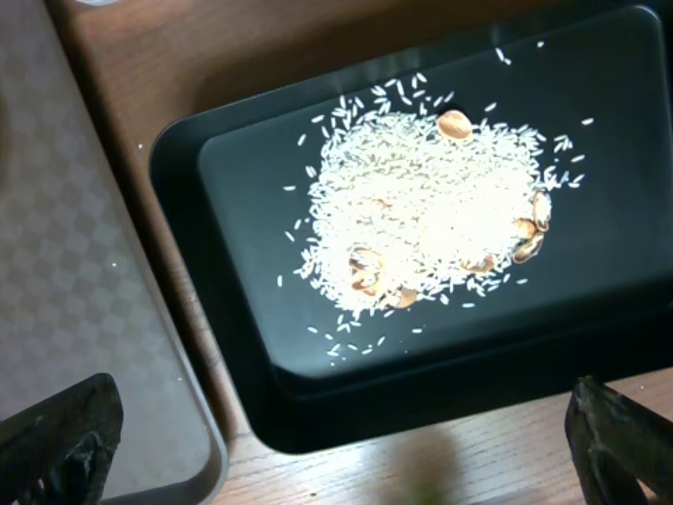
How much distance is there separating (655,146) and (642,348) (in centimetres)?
10.9

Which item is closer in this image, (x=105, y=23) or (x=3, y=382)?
(x=105, y=23)

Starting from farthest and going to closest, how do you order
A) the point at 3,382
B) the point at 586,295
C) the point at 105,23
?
1. the point at 3,382
2. the point at 586,295
3. the point at 105,23

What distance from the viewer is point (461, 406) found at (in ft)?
0.799

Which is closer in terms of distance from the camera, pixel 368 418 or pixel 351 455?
pixel 368 418

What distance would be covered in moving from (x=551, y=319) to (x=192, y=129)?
223 mm

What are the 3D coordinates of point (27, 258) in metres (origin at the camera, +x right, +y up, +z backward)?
(-0.181, -0.004, -0.265)

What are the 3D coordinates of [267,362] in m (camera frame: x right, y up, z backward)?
(-0.042, -0.067, -0.276)

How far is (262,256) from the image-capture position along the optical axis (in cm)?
26.0

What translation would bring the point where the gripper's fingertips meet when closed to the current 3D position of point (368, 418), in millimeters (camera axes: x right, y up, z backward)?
(18, -59, -162)

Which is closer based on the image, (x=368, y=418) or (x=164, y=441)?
(x=368, y=418)

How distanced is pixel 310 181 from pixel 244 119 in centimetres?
4.6

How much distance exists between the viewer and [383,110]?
0.236 metres

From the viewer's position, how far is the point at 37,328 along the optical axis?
10.89 inches

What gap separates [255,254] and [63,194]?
11.2 cm

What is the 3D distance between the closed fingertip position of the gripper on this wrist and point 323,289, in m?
0.169

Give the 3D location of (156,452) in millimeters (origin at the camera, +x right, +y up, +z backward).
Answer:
(-118, -132, -299)

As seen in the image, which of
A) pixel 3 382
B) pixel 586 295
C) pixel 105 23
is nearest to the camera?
pixel 105 23

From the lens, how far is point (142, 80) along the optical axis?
23.8 cm

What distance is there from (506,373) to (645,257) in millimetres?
102

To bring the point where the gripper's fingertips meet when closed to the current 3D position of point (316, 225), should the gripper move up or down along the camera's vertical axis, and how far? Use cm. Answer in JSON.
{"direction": "up", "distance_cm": 5.0}

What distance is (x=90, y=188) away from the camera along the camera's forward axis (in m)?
0.252

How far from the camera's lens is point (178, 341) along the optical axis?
0.269m

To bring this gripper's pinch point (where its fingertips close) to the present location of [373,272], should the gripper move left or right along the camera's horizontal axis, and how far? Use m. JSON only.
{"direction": "right", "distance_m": 0.021}

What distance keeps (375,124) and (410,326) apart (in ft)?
0.384

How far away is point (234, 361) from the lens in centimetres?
24.3

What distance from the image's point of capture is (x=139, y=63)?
0.774ft
